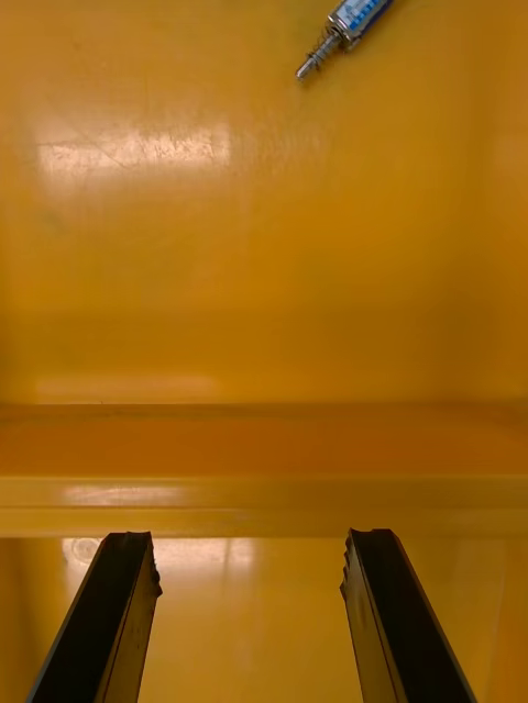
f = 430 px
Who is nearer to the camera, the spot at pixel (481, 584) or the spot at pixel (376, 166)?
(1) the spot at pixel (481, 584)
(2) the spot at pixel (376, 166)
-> 2
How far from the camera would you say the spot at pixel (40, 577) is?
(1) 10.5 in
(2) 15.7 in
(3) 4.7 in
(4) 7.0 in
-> 1
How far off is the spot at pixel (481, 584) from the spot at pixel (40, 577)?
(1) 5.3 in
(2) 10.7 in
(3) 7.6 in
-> 2
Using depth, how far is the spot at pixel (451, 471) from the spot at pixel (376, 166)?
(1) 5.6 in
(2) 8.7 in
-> 1
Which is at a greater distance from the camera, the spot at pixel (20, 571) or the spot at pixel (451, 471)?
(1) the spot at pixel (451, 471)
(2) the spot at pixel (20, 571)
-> 2
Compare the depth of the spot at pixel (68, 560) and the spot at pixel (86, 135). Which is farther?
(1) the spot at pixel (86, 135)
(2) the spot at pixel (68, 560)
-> 2
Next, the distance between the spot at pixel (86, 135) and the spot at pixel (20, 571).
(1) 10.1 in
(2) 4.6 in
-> 1
